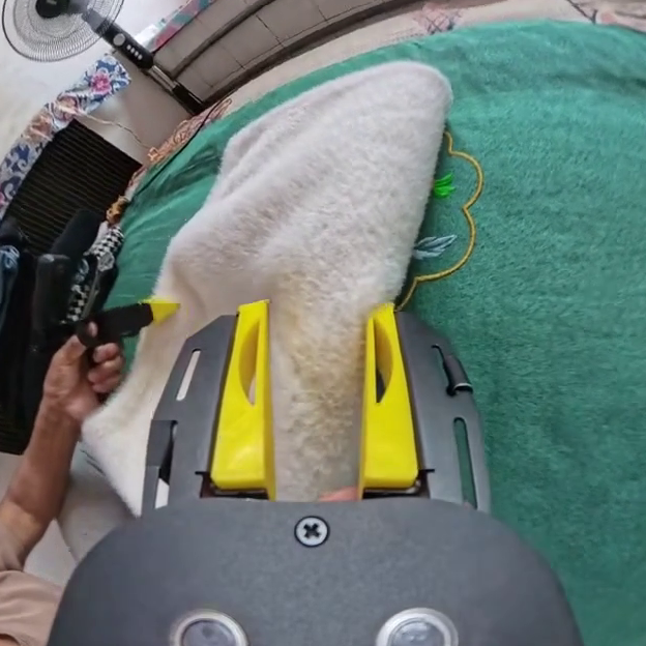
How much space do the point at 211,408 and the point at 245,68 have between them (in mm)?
1632

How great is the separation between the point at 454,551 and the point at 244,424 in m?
0.057

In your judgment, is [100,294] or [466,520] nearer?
[466,520]

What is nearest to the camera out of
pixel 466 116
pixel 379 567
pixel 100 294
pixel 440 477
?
pixel 379 567

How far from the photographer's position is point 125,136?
1.044 m

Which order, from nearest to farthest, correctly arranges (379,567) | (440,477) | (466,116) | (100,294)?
(379,567)
(440,477)
(466,116)
(100,294)

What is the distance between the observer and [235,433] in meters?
0.070

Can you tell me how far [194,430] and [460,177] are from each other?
25.3 centimetres

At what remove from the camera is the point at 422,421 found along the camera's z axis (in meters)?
0.072

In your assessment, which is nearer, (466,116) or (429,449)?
(429,449)

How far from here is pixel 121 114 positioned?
1000 mm

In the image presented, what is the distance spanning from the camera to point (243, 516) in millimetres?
47

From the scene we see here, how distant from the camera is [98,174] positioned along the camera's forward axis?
958 millimetres

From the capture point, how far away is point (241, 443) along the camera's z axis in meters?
0.068

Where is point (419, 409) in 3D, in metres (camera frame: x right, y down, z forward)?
(0.026, 0.024, 0.075)

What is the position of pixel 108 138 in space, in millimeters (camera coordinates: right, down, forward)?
(-1004, -850, 968)

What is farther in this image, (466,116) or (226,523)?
(466,116)

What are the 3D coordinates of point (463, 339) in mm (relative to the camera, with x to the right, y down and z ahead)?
(91, 11, 177)

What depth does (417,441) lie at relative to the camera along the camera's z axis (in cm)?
6.9

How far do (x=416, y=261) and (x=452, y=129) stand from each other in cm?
14.9

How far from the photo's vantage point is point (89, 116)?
2.837 ft

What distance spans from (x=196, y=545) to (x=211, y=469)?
22 millimetres
